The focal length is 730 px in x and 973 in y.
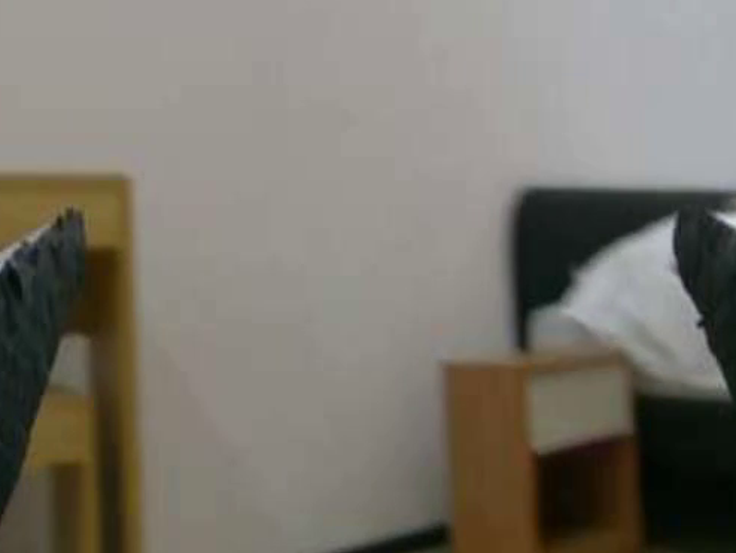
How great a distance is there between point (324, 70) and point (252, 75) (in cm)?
21.7

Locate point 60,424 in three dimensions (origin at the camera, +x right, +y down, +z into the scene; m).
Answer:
(-0.521, 0.187, 1.200)

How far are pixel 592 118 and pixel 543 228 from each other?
1.335 feet

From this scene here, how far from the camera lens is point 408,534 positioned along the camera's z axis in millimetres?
2138

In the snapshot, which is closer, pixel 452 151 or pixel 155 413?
pixel 155 413

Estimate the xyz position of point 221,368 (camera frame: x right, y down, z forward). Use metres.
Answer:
(-0.382, 0.177, 1.862)

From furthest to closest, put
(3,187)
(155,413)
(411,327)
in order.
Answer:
(411,327), (155,413), (3,187)

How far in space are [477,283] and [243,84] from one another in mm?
868

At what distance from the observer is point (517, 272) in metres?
2.370

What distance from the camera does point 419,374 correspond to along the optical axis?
217.9cm

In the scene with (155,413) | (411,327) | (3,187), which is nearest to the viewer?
(3,187)

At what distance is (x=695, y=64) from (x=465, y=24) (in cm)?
107.0

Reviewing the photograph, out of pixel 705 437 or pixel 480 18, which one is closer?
pixel 705 437

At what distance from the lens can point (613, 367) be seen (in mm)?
1883

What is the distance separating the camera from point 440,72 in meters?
2.239

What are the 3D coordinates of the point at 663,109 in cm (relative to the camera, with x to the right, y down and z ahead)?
(108.6, -46.6, 272.1)

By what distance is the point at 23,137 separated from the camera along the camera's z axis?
164.1 centimetres

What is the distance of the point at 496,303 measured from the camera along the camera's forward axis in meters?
2.328

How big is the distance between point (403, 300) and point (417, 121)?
40.9 cm

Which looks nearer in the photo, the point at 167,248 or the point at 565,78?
the point at 167,248

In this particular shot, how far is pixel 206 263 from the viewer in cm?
185.1

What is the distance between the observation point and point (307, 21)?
6.634ft

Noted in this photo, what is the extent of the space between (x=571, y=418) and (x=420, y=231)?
62.9cm
